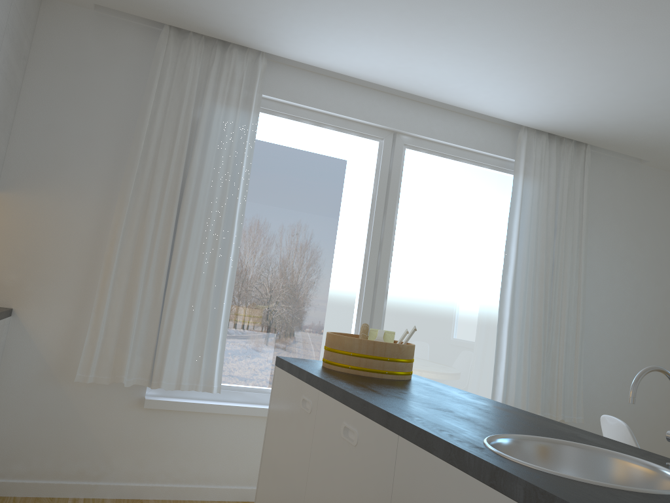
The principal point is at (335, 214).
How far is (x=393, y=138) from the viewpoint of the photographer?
413cm

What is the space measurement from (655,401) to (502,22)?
343cm

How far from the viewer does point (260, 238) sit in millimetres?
3711

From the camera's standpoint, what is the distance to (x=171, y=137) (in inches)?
135

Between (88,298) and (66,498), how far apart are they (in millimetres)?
1054

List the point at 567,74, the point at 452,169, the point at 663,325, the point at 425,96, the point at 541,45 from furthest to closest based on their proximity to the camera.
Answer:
the point at 663,325
the point at 452,169
the point at 425,96
the point at 567,74
the point at 541,45

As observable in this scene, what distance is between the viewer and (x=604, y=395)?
174 inches

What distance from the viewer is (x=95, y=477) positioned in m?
3.16

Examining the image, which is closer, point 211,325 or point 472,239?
point 211,325

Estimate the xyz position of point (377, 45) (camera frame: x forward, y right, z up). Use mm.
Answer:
(3340, 247, 976)

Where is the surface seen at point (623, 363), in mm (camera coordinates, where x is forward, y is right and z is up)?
(4527, 2253, -1158)

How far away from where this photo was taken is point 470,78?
142 inches

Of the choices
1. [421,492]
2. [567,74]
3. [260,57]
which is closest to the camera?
[421,492]

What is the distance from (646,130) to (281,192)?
8.50ft

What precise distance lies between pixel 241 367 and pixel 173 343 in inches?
20.6

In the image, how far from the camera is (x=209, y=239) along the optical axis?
3405 mm

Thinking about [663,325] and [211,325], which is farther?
[663,325]

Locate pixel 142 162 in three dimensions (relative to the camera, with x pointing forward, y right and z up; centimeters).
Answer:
(336, -111, 30)

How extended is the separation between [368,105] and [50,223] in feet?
6.96

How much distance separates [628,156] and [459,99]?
1.76 m

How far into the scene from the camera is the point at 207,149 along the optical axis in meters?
3.46

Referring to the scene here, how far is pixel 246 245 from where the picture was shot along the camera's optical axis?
3676 millimetres

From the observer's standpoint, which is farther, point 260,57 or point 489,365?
point 489,365
